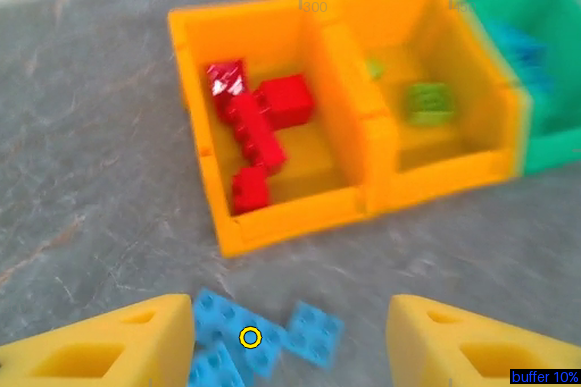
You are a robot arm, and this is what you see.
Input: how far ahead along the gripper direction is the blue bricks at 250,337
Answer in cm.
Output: 13.7
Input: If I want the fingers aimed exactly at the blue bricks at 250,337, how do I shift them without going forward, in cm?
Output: left by 2.5 / down by 16.2
